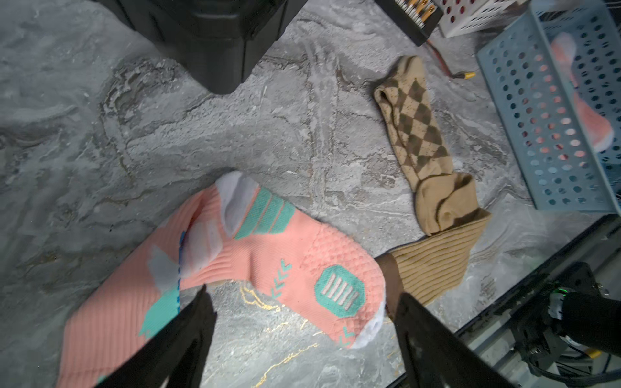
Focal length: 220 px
1. Going to the pink sock at (242, 235) after the brown cuff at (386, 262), would the gripper head right or left?
Left.
2. If the robot visits the pink sock at (242, 235) first and then the tan argyle sock at (417, 142), which way does it travel between them, left or right?
Right.
3. Does the tan argyle sock at (417, 142) appear somewhere other than right of the photo's centre?
No.
4. Which side of the brown cuff is its far side from the gripper, right or left, as the camera sees it?
Right.
5. With y growing downward, would a filter keeping objects whose y is smaller than the y of the brown cuff keep the tan argyle sock at (417, 142)?
Yes.
